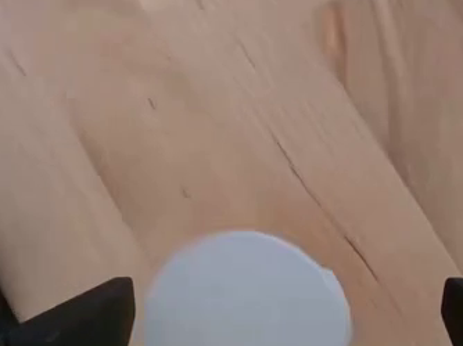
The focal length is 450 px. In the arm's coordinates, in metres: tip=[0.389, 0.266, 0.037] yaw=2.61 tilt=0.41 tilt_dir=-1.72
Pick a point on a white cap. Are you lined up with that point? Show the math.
White cap: at (247, 312)
Going straight down, the gripper lands at: (294, 294)
Error right in the picture ~ -0.008 m
Error up in the picture ~ -0.001 m
Picture right, in the arm's axes = (cos(yaw), sin(yaw)) = (cos(2.61), sin(2.61)) = (-0.862, 0.507)
Picture up, in the arm's axes = (-sin(yaw), cos(yaw)) = (-0.507, -0.862)
Move = error right * picture right + error up * picture up = -0.008 * (-0.862, 0.507) + (-0.001) * (-0.507, -0.862) = (0.007, -0.003) m
New position = tip + move = (0.389, 0.266) + (0.007, -0.003) = (0.396, 0.263) m
Distance to move = sqrt(0.007**2 + (-0.003)**2) = 0.008 m
Lined up (within 0.02 m)? 0.008 < 0.02, so yes
